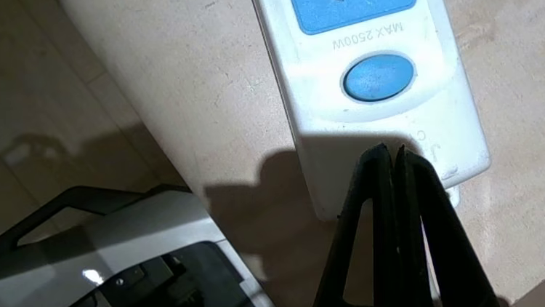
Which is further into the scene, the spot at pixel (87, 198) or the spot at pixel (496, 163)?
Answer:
spot at pixel (87, 198)
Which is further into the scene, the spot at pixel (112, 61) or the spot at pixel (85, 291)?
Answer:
spot at pixel (85, 291)
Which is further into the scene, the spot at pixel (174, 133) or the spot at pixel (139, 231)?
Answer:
spot at pixel (139, 231)
